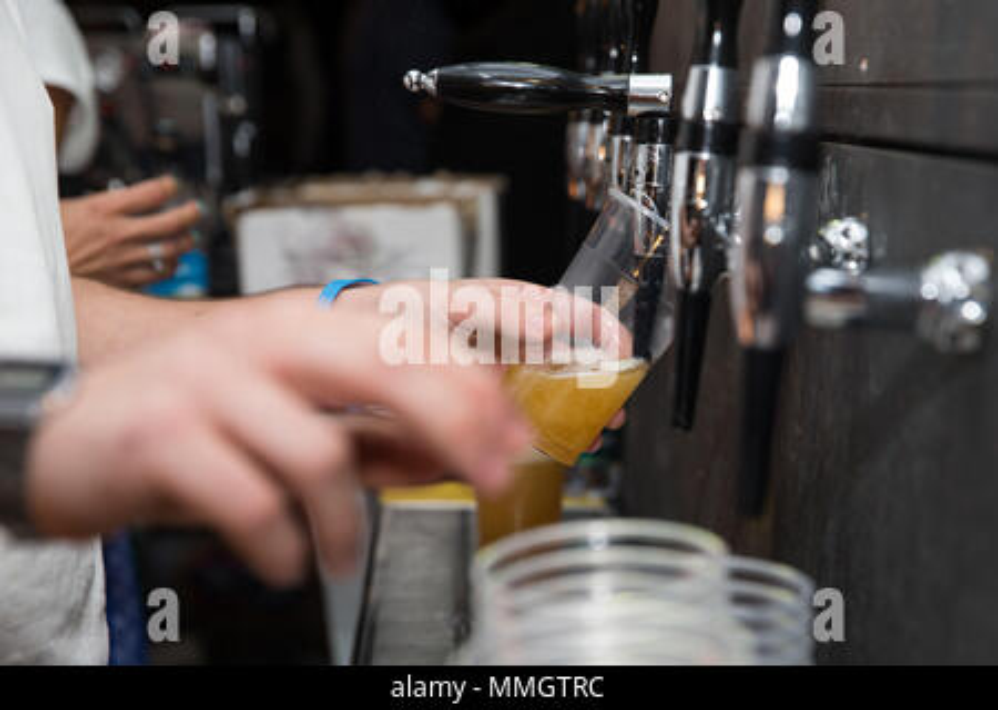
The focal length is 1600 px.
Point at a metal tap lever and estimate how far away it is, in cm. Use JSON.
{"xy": [542, 89], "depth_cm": 71.8}
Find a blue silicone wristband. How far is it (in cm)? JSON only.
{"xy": [340, 289], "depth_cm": 81.5}
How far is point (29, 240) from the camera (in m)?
0.816
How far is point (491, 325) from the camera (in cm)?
73.2
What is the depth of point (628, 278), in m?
0.704
